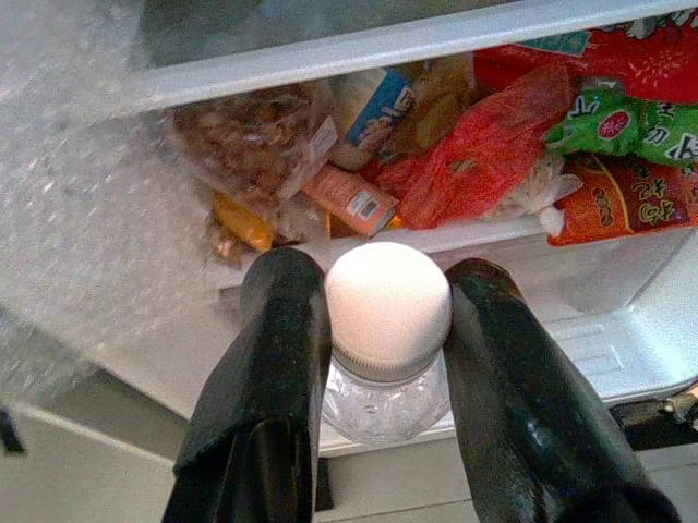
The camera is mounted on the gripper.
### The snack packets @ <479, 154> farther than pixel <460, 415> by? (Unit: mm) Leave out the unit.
322

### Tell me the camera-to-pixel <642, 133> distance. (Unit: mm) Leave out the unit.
400

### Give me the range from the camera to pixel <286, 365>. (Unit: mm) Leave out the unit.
61

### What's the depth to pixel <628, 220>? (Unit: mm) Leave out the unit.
435

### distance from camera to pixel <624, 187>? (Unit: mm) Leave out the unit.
432

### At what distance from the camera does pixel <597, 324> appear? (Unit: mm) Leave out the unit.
684

